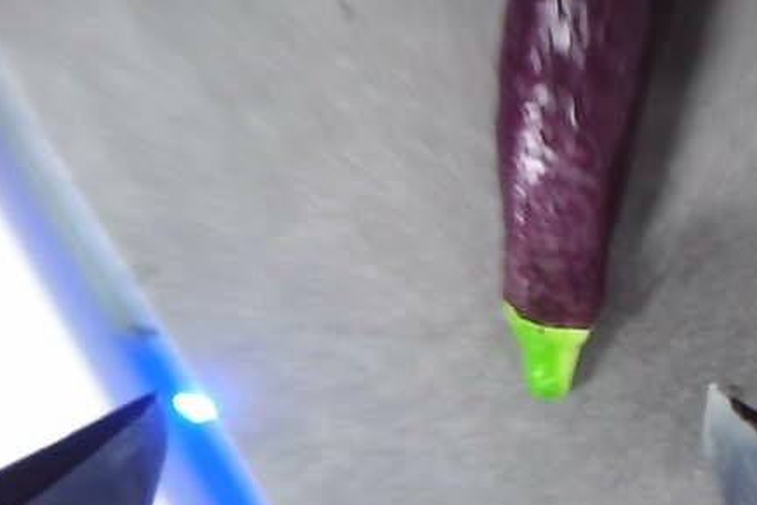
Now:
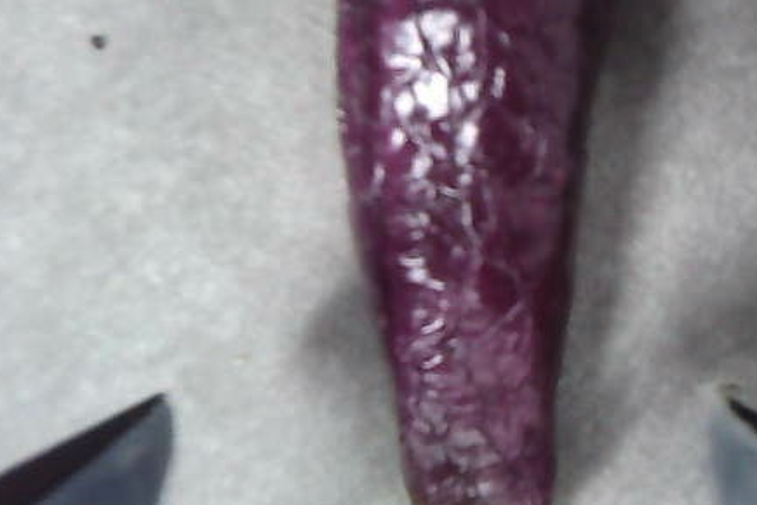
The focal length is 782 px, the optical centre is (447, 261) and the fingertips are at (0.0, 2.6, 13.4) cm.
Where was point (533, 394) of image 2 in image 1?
[595, 230]
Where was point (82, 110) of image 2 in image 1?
[328, 50]
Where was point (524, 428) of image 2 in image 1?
[587, 253]
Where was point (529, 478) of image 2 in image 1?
[587, 290]
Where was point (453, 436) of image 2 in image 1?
[541, 250]
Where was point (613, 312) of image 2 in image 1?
[654, 206]
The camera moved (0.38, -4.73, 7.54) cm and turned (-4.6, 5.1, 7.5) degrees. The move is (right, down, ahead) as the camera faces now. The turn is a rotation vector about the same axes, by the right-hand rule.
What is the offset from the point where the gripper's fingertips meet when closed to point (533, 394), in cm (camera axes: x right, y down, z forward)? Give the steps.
In image 1: (595, 230)
Lens distortion: small
Corrected for the turn = (595, 230) rotated by (4.6, -5.1, -7.5) degrees = (516, 153)
Disparity in y = 153 - 394 = -241 px
Pixels from centre = 153 - 261 = -108 px
Depth = (focal length * move down - pixels from centre * move ahead) / disparity = (782 * (-4.73) - (-108) * 7.54) / (-241) = (-3698.86 - (-814.32)) / (-241) = -2884.54 / (-241) = 12.0 cm
Right of the camera = (x - centre x) * depth / focal length = (533 - 447) * 12.0 / 782 = 1.3 cm
Down from the camera = (y - centre y) * depth / focal length = (394 - 261) * 12.0 / 782 = 2.0 cm
From the fingertips = (right, down, depth) - fingertips = (1.3, 2.0, 12.0) - (0.0, 2.6, 13.4) = (1.3, -0.6, -1.4) cm
Would the fingertips close on that exact spot? maybe
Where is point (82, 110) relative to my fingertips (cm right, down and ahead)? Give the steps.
In image 1: (328, 50)
Lens distortion: small
Corrected for the turn = (328, 50) rotated by (4.6, -5.1, -7.5) degrees = (220, -1)
Disparity in x = 220 - 82 = 138 px
Pixels from centre = 220 - 447 = -227 px
Depth = (focal length * move right - pixels from centre * move ahead) / disparity = (782 * 0.38 - (-227) * 7.54) / 138 = (297.16 - (-1711.58)) / 138 = 2008.74 / 138 = 14.6 cm
Right of the camera = (x - centre x) * depth / focal length = (82 - 447) * 14.6 / 782 = -6.8 cm
Down from the camera = (y - centre y) * depth / focal length = (110 - 261) * 14.6 / 782 = -2.8 cm
From the fingertips = (right, down, depth) - fingertips = (-6.8, -2.8, 14.6) - (0.0, 2.6, 13.4) = (-6.8, -5.4, 1.2) cm
Would the fingertips close on that exact spot? no
